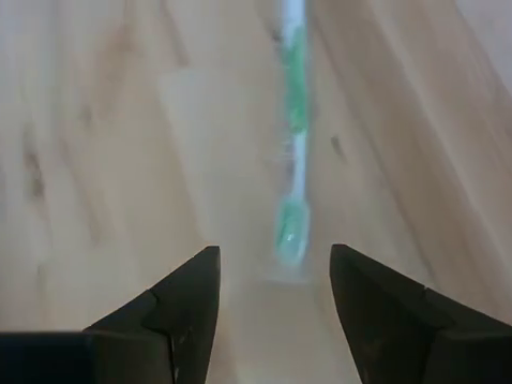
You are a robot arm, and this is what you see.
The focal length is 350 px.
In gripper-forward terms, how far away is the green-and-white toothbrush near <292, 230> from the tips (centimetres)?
5.8
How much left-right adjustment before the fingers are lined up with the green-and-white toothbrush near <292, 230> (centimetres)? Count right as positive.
+1.2
